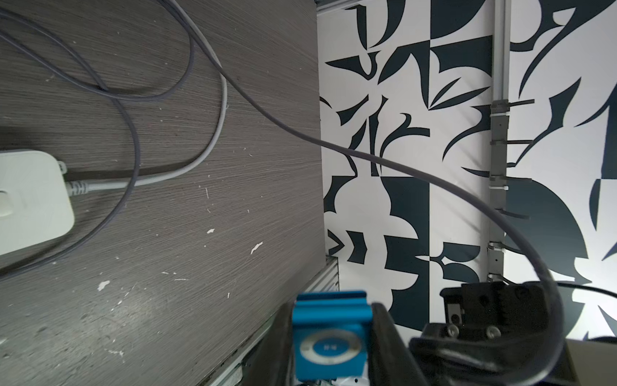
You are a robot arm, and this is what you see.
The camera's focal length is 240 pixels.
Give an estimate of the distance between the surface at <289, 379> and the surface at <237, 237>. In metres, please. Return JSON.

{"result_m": 0.395}

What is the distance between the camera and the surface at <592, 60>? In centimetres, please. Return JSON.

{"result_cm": 43.8}

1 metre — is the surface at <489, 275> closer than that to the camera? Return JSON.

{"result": true}

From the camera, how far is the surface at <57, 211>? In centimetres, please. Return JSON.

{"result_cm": 23.2}

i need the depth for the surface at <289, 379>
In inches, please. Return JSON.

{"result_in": 3.2}

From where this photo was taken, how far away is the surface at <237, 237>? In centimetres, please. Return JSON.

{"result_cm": 45.7}

